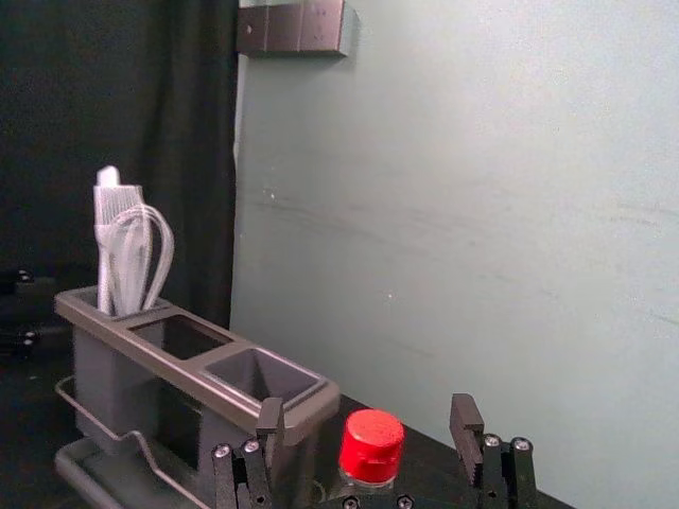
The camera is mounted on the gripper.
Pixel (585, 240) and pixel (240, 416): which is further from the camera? pixel (585, 240)
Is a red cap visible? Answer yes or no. yes
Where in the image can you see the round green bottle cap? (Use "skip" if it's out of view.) skip
